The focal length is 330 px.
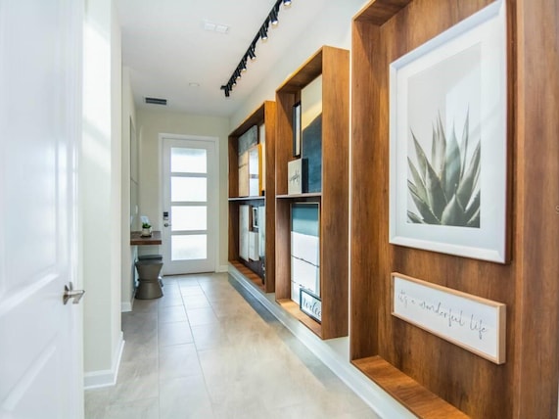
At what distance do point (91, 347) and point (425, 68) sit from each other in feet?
8.83

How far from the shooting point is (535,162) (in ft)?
3.18

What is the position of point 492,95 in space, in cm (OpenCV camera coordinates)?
(75, -40, 112)

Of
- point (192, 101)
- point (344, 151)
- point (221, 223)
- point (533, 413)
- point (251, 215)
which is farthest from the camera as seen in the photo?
point (221, 223)

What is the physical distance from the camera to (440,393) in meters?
1.38

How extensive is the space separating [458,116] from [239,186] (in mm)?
3549

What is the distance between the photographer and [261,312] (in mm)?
3713

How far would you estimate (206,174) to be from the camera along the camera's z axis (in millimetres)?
5933

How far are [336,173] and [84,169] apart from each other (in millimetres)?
1704

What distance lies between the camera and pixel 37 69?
1.07 metres

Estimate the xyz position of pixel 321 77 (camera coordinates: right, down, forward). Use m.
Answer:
(0.29, -0.89, 2.22)

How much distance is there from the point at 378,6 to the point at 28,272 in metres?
1.79

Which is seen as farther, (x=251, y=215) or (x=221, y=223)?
(x=221, y=223)

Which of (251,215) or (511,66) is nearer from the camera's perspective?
(511,66)

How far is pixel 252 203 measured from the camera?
4.13m

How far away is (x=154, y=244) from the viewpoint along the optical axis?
3.98m

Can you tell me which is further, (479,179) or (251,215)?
(251,215)

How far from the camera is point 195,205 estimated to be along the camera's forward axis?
588 cm

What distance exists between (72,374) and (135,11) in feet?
8.53

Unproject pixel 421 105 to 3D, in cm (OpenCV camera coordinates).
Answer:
(65, -47, 147)

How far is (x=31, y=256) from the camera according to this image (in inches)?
40.3

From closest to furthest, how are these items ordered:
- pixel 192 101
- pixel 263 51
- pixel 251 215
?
1. pixel 263 51
2. pixel 251 215
3. pixel 192 101

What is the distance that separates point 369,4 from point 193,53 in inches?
91.1
